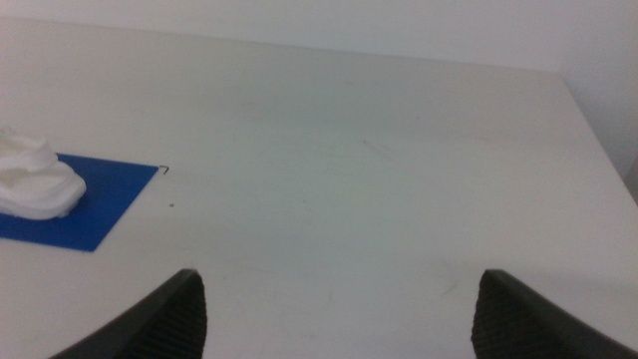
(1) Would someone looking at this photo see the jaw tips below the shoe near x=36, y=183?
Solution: Yes
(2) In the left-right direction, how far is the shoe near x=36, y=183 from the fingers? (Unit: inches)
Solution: Left 8.1 in
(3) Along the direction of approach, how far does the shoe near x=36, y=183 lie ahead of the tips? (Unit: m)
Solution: 0.197 m
